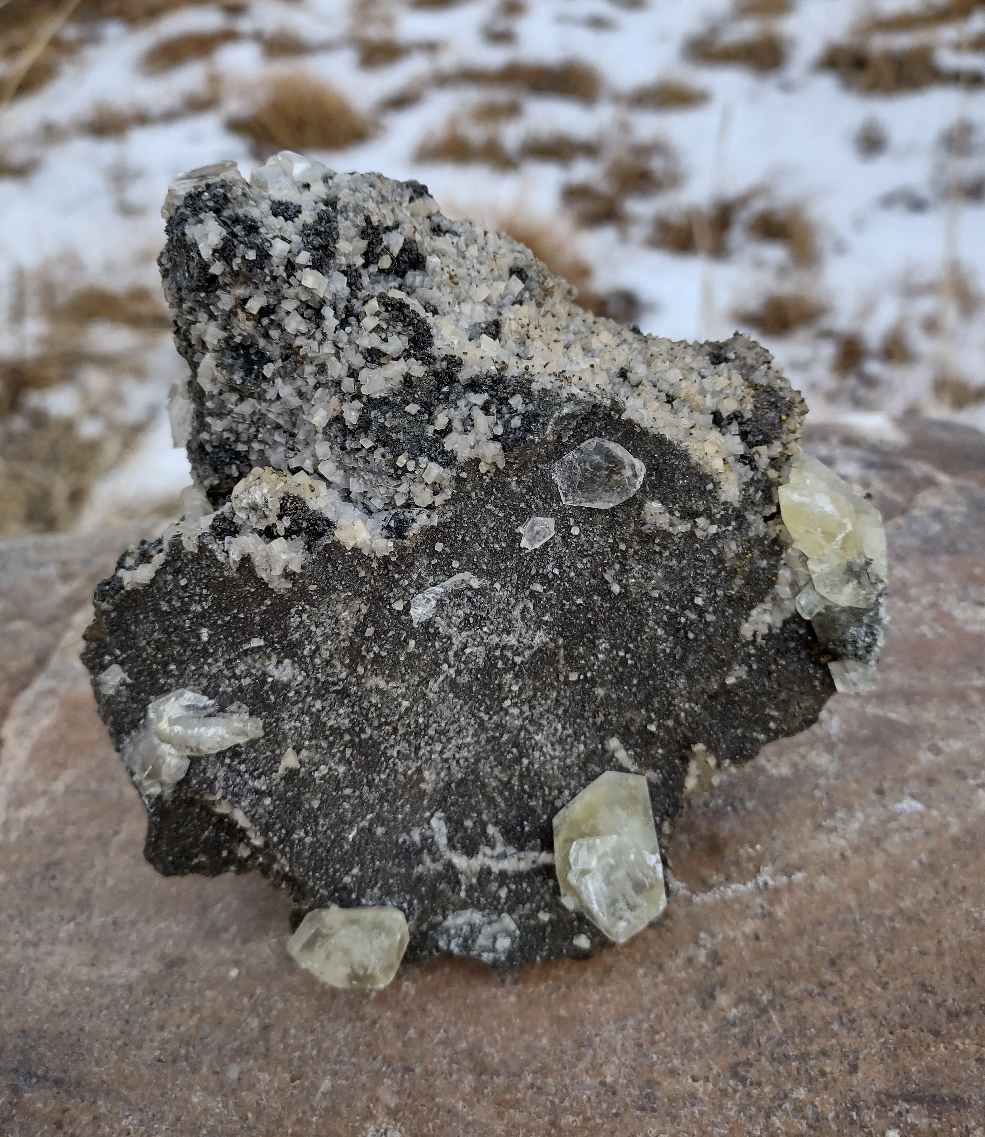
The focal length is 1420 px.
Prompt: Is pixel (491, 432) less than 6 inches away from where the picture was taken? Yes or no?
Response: no

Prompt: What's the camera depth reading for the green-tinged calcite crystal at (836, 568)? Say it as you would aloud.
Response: eight inches

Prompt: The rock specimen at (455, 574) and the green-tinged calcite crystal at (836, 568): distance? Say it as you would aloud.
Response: two inches

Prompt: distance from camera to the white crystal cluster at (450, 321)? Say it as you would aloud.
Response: eight inches

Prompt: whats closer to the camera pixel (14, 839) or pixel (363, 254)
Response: pixel (363, 254)

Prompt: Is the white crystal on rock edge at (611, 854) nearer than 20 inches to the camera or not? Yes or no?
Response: yes

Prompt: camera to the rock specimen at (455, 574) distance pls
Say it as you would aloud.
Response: eight inches

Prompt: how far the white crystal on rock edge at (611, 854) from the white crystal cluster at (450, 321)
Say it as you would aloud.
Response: three inches

